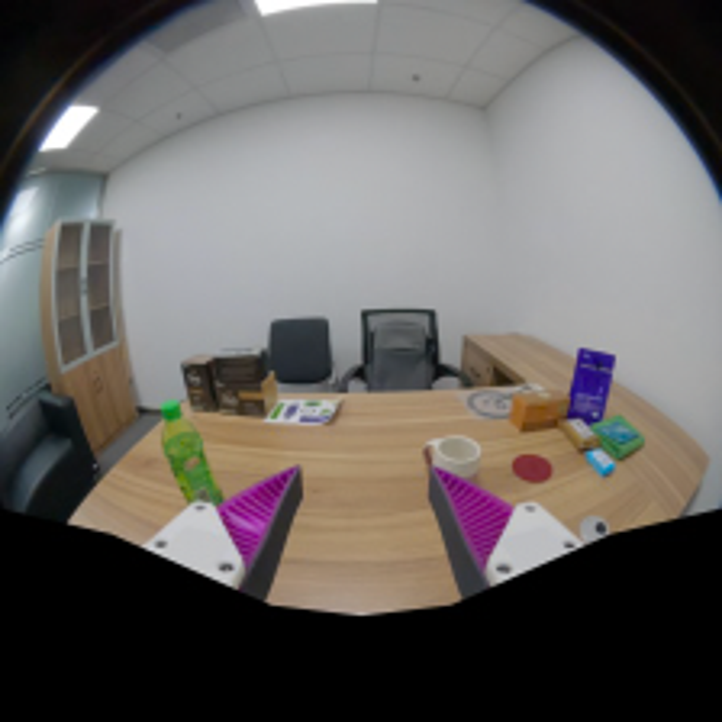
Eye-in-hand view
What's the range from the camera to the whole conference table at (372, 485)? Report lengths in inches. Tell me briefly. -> The distance from the camera to the whole conference table at (372, 485) is 18 in.
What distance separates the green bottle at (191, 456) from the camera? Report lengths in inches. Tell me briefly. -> The z-distance from the camera to the green bottle at (191, 456) is 12 in.
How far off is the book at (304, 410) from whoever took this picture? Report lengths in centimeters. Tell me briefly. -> From the lens, the book at (304, 410) is about 72 cm away.
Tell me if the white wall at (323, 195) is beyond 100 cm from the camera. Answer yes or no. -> yes
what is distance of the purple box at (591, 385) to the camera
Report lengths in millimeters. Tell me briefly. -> In this image, the depth of the purple box at (591, 385) is roughly 531 mm.
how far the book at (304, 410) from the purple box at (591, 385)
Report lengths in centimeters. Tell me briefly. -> The distance separating the book at (304, 410) and the purple box at (591, 385) is roughly 76 cm.
